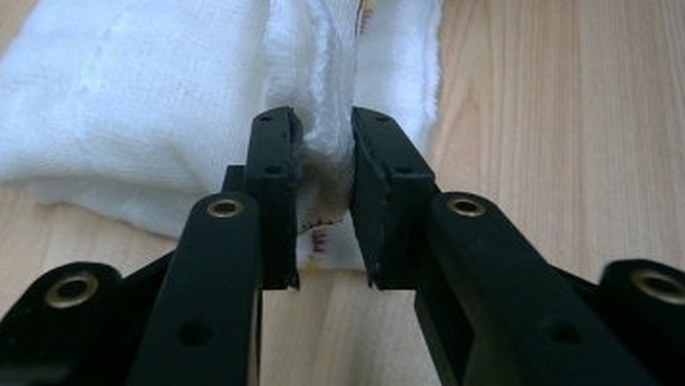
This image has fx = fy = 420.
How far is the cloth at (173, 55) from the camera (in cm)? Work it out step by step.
Real span ~ 13.9 cm
Edges: (25, 22), (435, 115)
Span in pixels = sqrt((435 - 25)**2 + (115 - 22)**2) = 420 px
Distance = focal length * real span / span in pixels = 420 * 13.9 / 420 = 13.9 cm
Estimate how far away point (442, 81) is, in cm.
15.5
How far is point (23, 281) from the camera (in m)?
0.127
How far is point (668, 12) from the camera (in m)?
0.167
